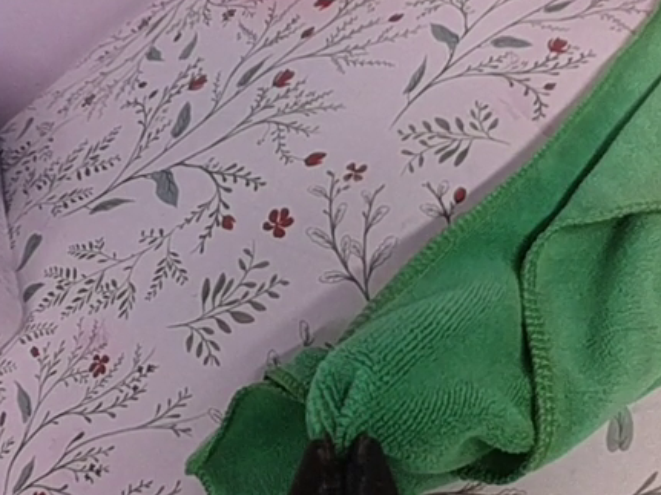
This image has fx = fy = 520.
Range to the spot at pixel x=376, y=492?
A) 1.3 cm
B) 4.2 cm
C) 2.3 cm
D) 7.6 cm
D
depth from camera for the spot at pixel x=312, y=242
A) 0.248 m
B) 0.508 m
A
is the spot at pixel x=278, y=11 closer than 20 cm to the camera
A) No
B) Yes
A
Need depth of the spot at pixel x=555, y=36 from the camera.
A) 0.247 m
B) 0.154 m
A
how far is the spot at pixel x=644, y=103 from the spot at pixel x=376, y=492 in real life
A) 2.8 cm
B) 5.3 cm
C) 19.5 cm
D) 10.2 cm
C
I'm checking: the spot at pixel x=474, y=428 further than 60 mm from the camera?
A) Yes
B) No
A
